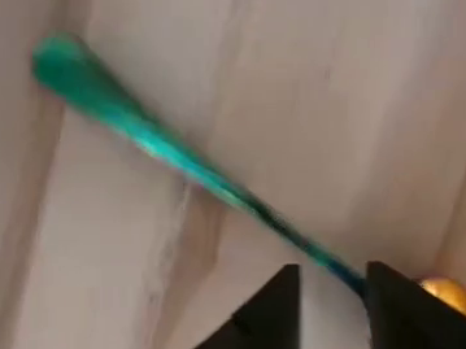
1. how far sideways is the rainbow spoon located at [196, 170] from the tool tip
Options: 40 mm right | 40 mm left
40 mm left
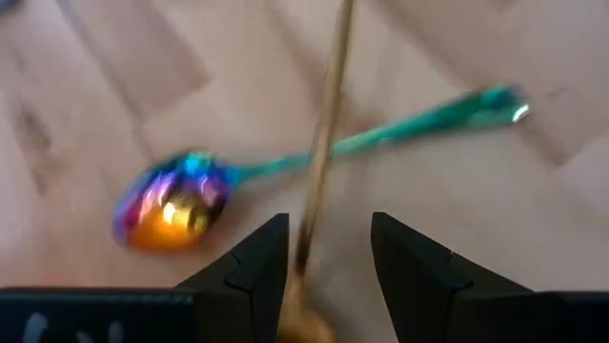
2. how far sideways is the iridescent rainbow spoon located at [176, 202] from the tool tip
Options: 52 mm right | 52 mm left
52 mm left
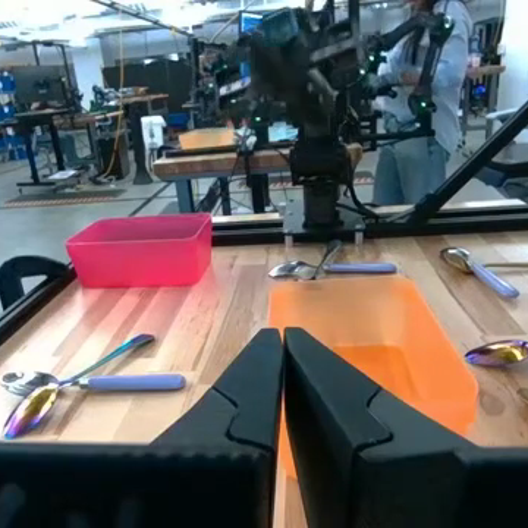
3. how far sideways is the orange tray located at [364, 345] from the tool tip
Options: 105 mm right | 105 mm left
105 mm right
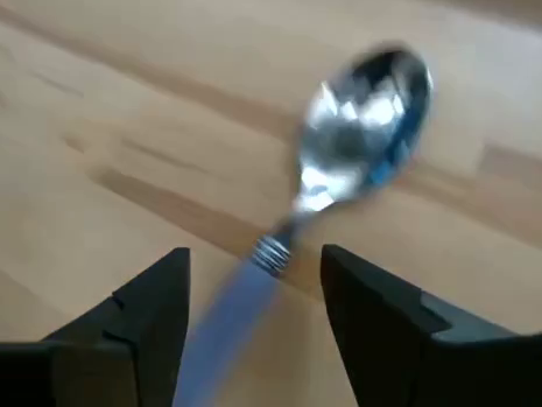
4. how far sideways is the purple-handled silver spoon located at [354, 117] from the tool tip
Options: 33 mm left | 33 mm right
33 mm right
